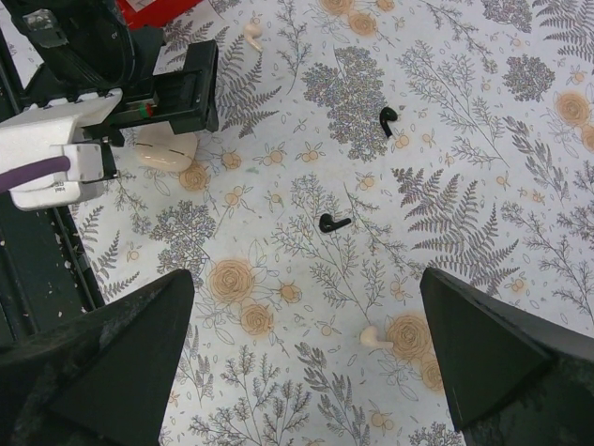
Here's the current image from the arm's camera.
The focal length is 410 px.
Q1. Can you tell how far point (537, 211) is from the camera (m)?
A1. 0.408m

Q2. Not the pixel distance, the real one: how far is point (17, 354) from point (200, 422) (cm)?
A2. 30.9cm

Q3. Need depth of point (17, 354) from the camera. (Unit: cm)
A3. 7.4cm

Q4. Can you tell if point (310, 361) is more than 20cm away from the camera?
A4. Yes

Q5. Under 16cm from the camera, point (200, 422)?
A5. No

